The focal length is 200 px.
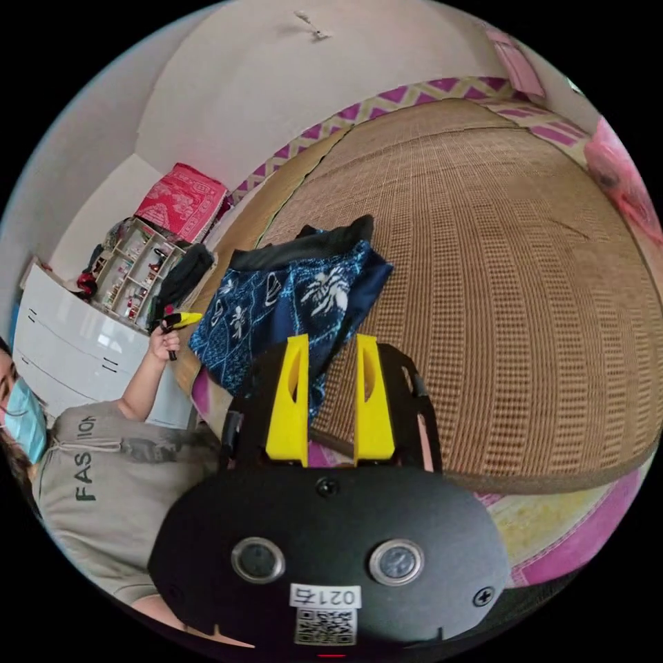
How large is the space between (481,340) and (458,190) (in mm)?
358

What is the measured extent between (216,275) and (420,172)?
3.520 feet

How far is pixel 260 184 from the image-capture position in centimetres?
208.6

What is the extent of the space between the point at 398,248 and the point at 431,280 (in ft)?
0.343

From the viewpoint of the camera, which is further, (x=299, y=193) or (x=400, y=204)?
(x=299, y=193)

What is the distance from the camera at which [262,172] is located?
1996 mm

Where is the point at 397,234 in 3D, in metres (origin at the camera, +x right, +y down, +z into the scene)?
(0.127, -0.212, 0.356)

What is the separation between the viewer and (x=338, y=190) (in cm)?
58.5

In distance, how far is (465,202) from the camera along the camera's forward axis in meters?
0.290

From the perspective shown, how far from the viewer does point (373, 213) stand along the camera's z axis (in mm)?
423

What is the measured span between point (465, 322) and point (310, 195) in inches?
31.10

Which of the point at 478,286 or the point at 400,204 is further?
the point at 400,204

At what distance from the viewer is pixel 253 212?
1.173 m

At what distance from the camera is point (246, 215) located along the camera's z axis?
4.239ft

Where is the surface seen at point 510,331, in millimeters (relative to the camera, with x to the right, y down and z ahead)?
(223, -9, 191)

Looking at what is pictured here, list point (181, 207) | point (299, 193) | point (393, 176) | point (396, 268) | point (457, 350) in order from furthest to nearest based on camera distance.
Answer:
point (181, 207) → point (299, 193) → point (393, 176) → point (396, 268) → point (457, 350)

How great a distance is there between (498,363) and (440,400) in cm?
8.6

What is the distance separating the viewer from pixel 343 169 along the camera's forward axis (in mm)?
662

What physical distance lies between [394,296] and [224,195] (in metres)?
3.531

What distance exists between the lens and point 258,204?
1.246m

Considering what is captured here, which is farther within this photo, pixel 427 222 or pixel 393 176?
pixel 393 176

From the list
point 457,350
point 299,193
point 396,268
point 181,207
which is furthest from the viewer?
point 181,207

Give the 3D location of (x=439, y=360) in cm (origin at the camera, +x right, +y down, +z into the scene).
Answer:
(13.6, 2.8, 23.5)
